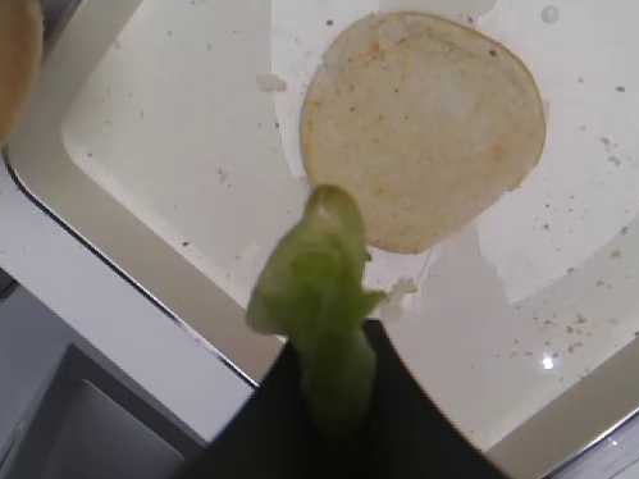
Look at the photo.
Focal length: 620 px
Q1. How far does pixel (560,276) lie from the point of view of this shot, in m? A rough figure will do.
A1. 0.25m.

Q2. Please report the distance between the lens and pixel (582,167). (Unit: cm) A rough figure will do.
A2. 23cm.

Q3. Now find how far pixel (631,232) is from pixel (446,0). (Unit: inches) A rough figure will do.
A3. 4in.

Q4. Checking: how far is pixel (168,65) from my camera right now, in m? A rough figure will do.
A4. 0.25m.

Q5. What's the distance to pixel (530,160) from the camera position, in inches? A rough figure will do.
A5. 9in.

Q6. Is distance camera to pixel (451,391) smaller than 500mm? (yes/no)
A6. Yes.

